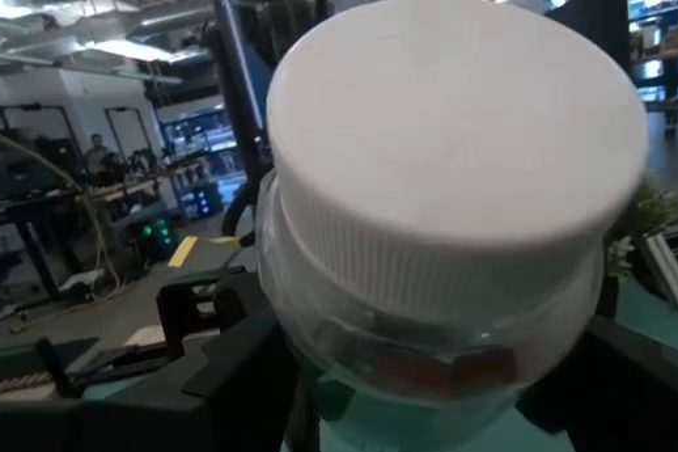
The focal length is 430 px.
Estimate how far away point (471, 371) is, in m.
0.07
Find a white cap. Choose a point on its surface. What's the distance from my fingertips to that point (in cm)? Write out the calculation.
Where the fingertips would meet: pixel (419, 314), depth: about 11.0 cm
White cap: pixel (460, 125), depth: about 5.4 cm
Ahead = object depth - fingertip depth = 5.4 - 11.0 = -5.6 cm
Right of the fingertips: about 0.0 cm
Down from the fingertips: about -3.4 cm
Straight-line distance = sqrt(ahead^2 + right^2 + down^2) = sqrt((-5.6)^2 + 0.0^2 + (-3.4)^2) = 6.6 cm
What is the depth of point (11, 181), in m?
3.59
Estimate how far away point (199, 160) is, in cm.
432.6
